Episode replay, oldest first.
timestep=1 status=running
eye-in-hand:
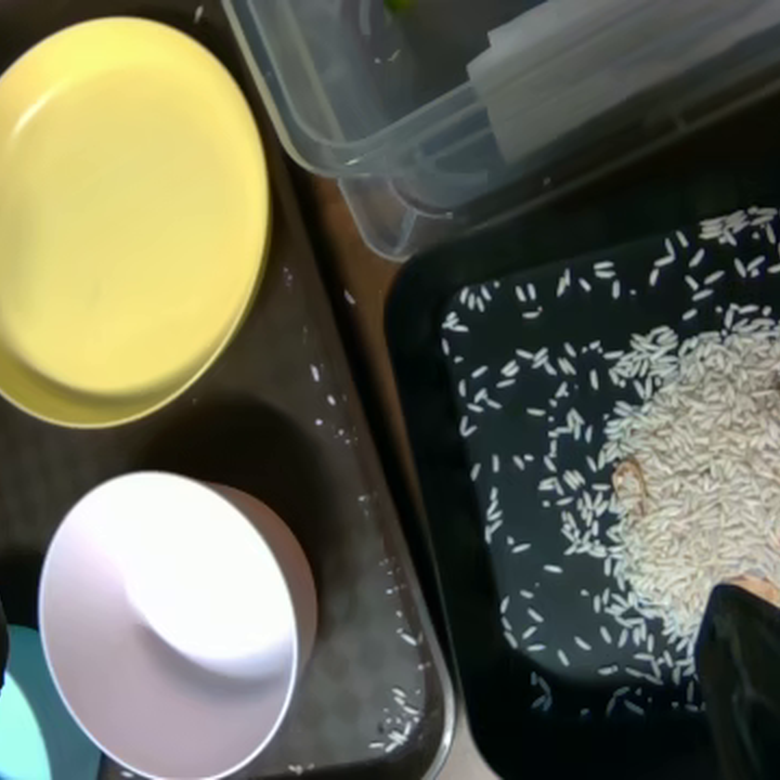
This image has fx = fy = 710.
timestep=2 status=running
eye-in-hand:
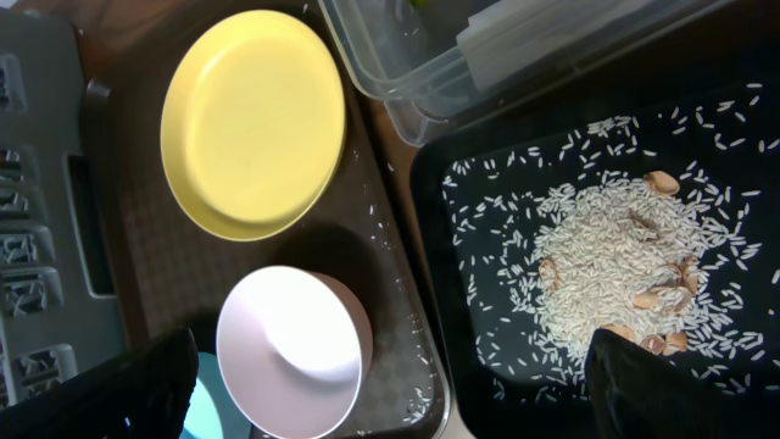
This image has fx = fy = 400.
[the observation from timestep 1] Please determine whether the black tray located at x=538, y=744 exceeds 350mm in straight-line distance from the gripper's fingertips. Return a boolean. false
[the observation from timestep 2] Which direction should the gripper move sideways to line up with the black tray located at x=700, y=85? right
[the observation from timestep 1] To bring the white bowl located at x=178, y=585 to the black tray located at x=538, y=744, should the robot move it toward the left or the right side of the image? right
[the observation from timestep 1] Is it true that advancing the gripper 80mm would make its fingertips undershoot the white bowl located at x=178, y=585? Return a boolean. true
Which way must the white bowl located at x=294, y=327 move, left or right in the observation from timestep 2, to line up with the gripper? right
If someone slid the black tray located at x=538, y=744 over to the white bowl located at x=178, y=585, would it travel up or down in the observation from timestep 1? up
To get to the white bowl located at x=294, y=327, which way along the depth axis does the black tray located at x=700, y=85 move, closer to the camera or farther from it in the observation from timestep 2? farther
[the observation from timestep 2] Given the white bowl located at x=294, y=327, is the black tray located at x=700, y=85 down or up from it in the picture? up
